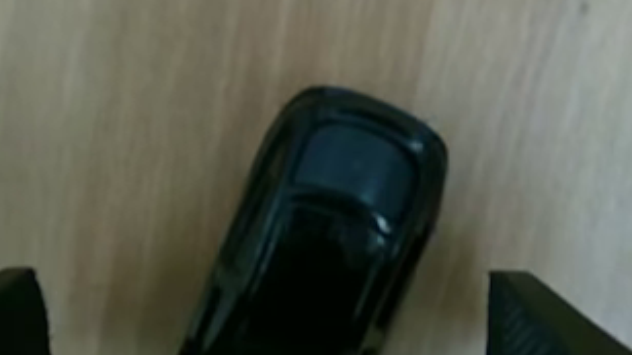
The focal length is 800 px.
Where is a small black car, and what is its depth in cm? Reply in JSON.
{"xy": [302, 335], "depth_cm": 11.3}
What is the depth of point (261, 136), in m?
0.13
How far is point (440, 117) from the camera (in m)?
0.13
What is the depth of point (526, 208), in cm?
13.2
